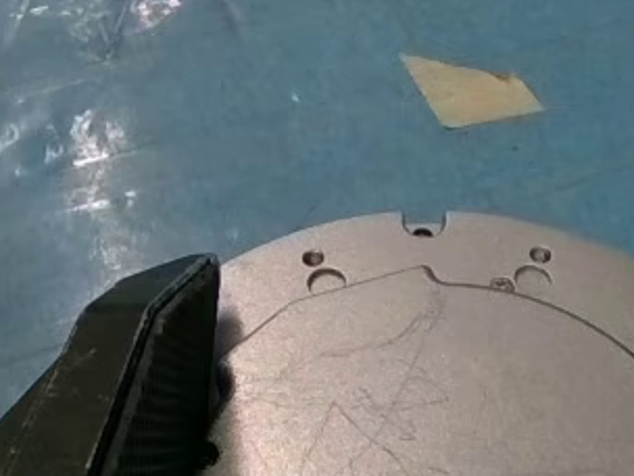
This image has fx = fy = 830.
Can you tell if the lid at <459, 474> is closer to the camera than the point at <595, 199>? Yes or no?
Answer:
yes
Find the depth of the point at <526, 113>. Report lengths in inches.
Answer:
Roughly 7.4 in.
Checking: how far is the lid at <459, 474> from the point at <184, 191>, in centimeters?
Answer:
~10.7 cm
